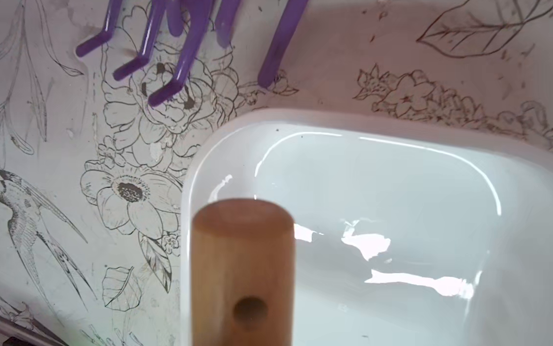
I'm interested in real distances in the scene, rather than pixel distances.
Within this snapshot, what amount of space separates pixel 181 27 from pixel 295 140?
0.094 meters

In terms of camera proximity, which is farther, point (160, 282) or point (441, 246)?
point (160, 282)

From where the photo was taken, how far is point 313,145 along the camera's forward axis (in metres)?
0.197

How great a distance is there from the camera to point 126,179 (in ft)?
0.804

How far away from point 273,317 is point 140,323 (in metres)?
0.266

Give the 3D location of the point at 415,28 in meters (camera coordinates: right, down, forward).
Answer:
(0.066, -0.065, 0.171)

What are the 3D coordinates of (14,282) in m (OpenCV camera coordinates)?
(-0.280, 0.109, 0.323)

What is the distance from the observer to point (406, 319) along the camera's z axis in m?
0.207

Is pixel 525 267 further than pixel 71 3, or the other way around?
pixel 71 3

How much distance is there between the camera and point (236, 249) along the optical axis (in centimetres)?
6.1

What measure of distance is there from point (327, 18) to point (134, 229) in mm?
198

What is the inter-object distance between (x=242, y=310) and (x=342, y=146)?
0.468 feet

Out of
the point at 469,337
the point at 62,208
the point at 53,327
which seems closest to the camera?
the point at 469,337

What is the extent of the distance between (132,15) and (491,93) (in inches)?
8.19

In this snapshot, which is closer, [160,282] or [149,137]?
[149,137]

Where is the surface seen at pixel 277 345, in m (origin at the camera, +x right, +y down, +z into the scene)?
(0.000, 0.032, 0.066)

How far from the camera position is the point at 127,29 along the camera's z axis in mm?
213

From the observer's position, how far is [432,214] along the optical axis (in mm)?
189

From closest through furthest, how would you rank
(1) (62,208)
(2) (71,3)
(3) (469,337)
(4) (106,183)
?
(3) (469,337), (2) (71,3), (4) (106,183), (1) (62,208)

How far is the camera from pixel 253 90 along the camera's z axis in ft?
0.659

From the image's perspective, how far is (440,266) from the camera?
19.4cm

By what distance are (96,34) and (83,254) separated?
176mm

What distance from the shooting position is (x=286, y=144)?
20.2cm
